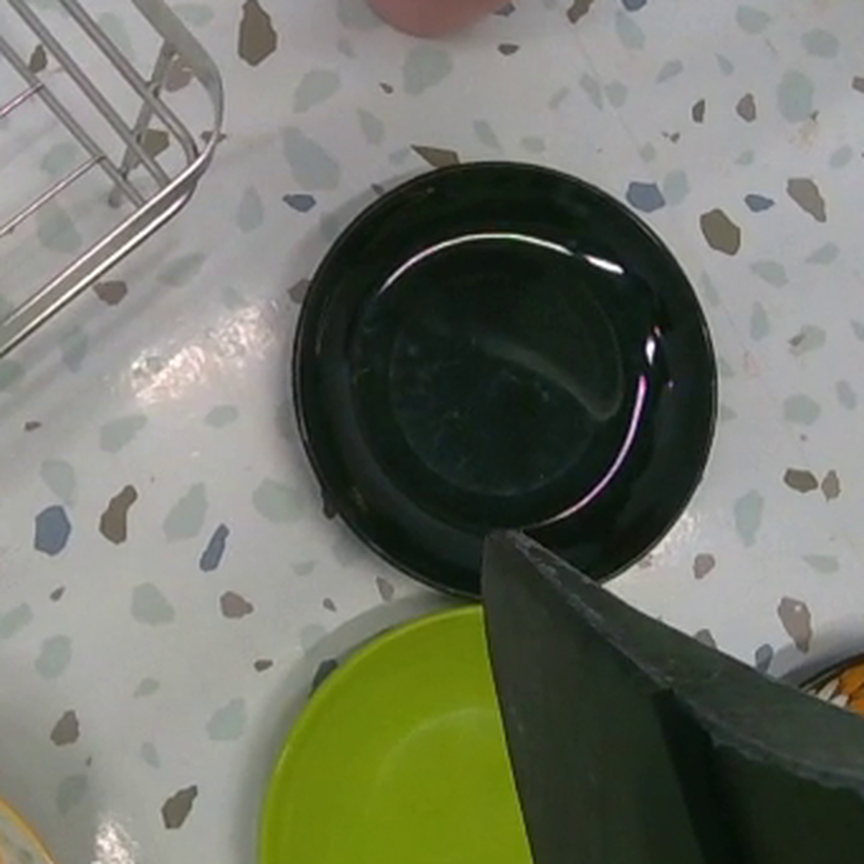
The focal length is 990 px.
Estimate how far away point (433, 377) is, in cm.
34.6
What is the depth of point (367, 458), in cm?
32.8
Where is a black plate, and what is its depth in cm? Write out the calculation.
Position in the image: (506, 365)
Opposite edges: (297, 401), (711, 351)
Span in pixels = √((711 − 297)² + (401 − 351)²) = 417 px
Actual span ≈ 14.8 cm
Distance = focal length × actual span / span in pixels = 990 × 14.8 / 417 = 35.1 cm
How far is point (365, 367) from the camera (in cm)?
34.0
